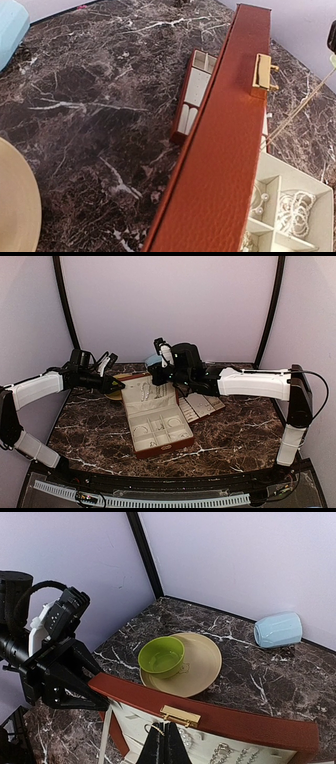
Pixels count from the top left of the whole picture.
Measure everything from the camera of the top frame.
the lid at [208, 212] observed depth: 7.8 cm
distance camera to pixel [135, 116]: 36.8 cm
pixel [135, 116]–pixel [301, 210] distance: 28.4 cm
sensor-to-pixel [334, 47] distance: 10.3 cm
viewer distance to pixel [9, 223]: 22.3 cm
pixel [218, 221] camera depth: 7.6 cm
